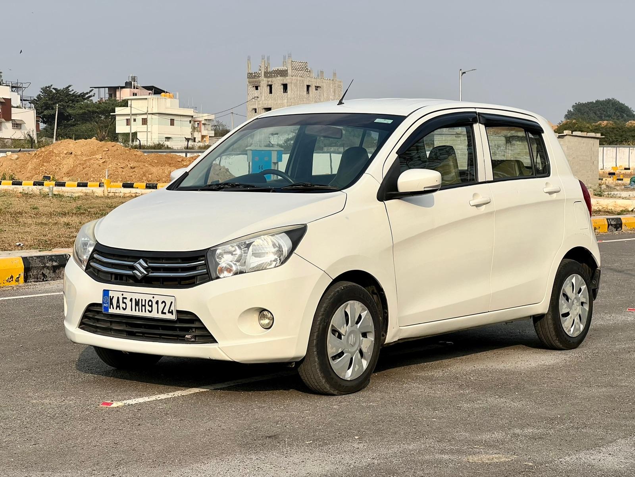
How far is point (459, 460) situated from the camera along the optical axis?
4.18 m

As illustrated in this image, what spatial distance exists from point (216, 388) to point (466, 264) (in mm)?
1870

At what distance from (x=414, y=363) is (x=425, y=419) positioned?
1.52 metres

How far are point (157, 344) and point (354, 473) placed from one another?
1553mm

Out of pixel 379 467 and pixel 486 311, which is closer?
pixel 379 467

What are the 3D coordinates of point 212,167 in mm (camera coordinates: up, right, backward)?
(505, -741, -6391)

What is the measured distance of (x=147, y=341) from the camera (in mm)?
5055

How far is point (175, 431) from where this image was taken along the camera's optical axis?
181 inches

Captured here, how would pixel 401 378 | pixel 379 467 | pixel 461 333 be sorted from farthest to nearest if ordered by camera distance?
pixel 461 333 → pixel 401 378 → pixel 379 467

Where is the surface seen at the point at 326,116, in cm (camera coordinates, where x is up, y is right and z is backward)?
(85, 7, -632)

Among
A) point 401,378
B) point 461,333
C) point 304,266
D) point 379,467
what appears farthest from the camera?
point 461,333

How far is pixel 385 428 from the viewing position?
4676 mm

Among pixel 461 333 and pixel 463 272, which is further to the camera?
pixel 461 333

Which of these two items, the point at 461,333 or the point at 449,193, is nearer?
the point at 449,193

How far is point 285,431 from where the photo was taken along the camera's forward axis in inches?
181

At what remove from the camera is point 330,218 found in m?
5.20

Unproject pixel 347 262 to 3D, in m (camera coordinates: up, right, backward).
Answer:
(-0.14, 0.17, -5.20)

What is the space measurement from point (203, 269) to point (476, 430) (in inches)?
65.9

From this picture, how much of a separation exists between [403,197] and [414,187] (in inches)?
6.2

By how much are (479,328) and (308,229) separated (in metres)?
3.42

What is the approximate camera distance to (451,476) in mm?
3955

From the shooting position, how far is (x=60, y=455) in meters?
4.23

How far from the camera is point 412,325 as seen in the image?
5.75 m
